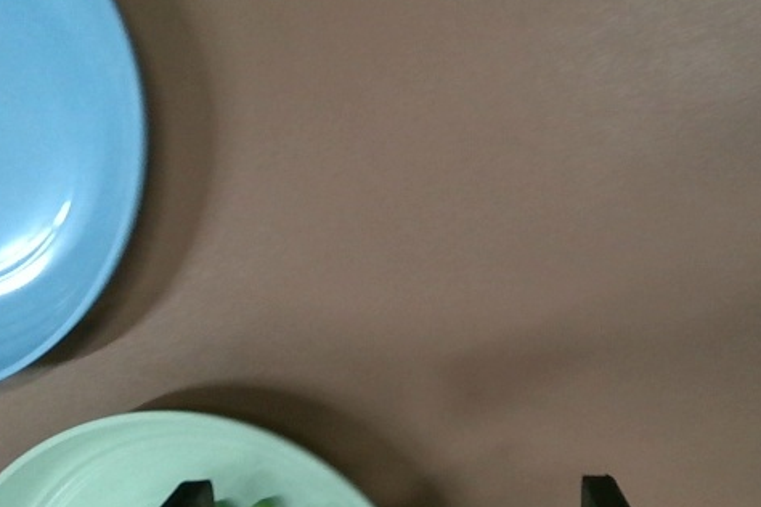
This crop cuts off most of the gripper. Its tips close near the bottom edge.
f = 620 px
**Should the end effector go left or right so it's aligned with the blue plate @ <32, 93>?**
Left

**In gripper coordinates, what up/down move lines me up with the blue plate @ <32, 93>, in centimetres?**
12 cm up

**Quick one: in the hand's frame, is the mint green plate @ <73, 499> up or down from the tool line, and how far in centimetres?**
5 cm down

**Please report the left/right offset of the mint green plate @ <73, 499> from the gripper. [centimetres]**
14 cm to the left

